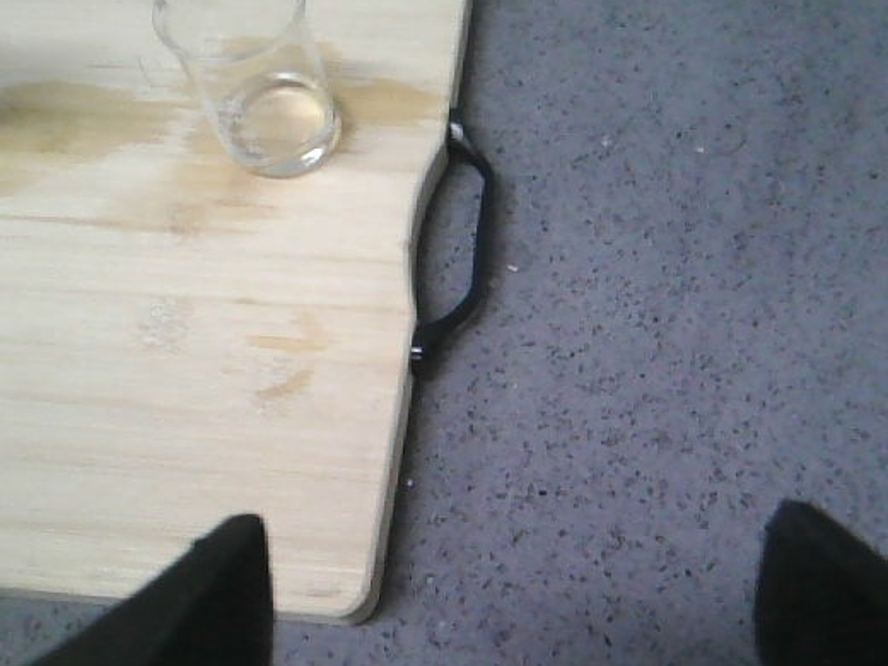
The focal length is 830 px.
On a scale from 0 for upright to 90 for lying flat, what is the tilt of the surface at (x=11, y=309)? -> 89°
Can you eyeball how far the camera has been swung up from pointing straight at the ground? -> 29°
